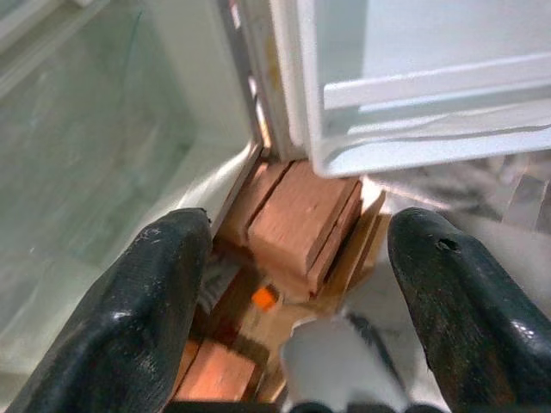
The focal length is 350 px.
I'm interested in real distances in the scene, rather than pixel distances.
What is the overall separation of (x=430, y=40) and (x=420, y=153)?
114mm

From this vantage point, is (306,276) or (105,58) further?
(306,276)

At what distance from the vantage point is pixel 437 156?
1.215 ft

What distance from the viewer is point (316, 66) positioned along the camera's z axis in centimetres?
28.0

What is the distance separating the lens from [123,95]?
1.237 feet

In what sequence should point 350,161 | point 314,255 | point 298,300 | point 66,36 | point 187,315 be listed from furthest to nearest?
1. point 298,300
2. point 314,255
3. point 350,161
4. point 66,36
5. point 187,315

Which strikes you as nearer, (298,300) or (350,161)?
(350,161)

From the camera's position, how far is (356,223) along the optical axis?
0.661 m

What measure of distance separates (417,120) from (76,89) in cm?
33.1

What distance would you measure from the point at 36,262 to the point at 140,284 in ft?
1.143

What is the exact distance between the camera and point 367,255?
2.195ft

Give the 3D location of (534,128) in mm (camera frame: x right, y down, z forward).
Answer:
(262, -78, 361)

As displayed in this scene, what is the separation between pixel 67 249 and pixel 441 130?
408 mm

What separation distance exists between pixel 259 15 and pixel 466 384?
34.2cm

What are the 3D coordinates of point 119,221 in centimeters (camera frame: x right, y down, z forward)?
(-19.3, 2.1, 42.4)

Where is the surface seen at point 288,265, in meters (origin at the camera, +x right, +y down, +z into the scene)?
(0.014, 0.086, 0.497)

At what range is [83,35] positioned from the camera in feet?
1.012

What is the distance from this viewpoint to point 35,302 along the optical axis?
0.345 metres

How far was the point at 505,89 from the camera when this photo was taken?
13.44 inches

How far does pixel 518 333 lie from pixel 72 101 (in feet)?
1.221

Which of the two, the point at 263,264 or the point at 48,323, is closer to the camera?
the point at 48,323

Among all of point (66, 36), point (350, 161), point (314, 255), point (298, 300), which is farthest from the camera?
point (298, 300)

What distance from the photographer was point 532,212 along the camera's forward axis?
2.201 ft
